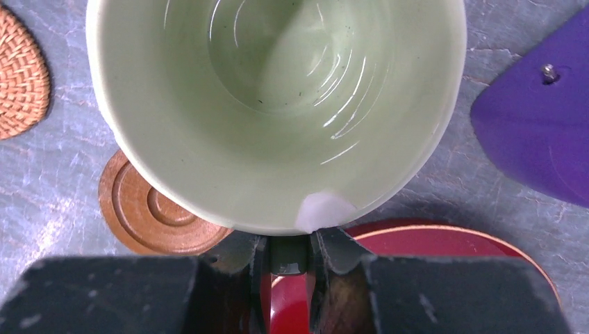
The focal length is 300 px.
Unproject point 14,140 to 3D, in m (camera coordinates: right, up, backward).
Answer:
(-0.201, 0.020, -0.215)

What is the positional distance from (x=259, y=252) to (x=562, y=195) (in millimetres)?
200

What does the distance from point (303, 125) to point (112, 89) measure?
84mm

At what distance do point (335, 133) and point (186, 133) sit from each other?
2.36 inches

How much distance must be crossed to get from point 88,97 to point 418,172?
0.25 meters

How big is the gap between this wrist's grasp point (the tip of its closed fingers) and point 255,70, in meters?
0.07

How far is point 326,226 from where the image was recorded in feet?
0.33

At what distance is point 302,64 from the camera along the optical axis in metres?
0.16

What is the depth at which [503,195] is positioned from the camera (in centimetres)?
24.6

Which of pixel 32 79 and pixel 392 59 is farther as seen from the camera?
pixel 32 79

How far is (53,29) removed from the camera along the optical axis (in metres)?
0.19

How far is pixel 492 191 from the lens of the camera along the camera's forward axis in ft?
0.80

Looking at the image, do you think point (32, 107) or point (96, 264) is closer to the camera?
point (96, 264)

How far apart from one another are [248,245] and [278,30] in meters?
0.12

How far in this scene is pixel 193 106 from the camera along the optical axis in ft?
0.38

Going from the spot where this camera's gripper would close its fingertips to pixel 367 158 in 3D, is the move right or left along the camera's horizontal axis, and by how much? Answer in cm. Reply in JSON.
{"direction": "right", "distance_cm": 2.8}

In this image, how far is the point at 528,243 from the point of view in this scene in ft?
0.86

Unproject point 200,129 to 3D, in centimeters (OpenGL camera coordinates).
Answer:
(-3.4, 1.4, -10.9)

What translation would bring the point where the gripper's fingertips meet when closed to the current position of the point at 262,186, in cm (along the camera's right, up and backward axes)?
(-0.9, 1.1, 4.6)

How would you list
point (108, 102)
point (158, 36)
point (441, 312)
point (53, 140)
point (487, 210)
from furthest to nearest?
point (487, 210) > point (53, 140) > point (158, 36) > point (108, 102) > point (441, 312)

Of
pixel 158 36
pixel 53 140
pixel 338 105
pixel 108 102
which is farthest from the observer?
pixel 53 140

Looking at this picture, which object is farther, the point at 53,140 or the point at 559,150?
the point at 53,140

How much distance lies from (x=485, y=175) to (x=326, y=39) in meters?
0.18

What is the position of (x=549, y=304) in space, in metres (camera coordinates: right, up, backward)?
(0.027, -0.014, -0.031)

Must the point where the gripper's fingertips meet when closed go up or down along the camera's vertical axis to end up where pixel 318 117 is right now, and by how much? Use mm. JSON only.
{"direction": "up", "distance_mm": 41}

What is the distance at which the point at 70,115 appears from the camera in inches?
8.30

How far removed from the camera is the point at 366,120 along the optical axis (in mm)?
119
